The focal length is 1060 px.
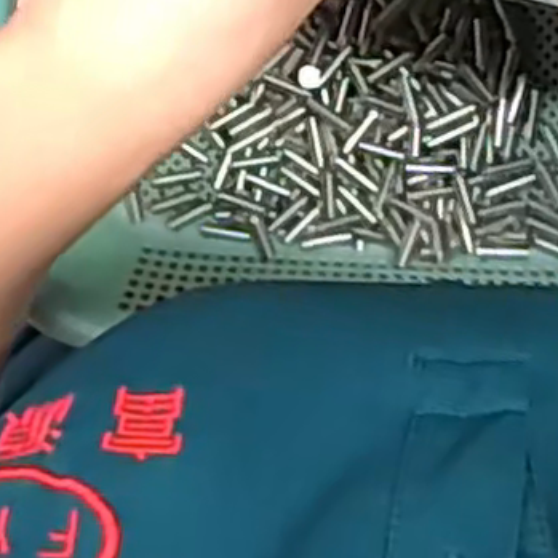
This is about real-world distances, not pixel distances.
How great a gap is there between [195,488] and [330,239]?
0.23 m

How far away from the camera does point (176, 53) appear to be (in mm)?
231

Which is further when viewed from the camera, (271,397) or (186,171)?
(186,171)

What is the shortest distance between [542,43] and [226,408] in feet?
0.79

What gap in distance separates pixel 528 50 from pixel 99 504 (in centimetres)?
26.8

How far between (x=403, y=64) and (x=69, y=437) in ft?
0.77

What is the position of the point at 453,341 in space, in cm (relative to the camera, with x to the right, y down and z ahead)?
(4.1, 1.4, 25.3)

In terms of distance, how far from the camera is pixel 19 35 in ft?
0.78

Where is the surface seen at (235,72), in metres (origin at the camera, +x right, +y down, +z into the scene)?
(-0.010, -0.048, 0.242)

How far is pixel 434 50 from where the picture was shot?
41.7cm

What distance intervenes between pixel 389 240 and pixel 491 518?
0.23 m

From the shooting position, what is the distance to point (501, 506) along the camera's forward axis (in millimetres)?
220

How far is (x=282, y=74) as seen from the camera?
1.404 ft

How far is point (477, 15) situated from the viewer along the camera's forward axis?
410 mm

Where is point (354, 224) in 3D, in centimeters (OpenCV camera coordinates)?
(3.1, -2.3, 43.7)

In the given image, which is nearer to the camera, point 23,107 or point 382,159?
point 23,107

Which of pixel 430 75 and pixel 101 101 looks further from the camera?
pixel 430 75

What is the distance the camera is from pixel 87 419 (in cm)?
24.1

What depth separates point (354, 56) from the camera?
0.42 m

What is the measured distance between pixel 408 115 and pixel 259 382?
204 mm
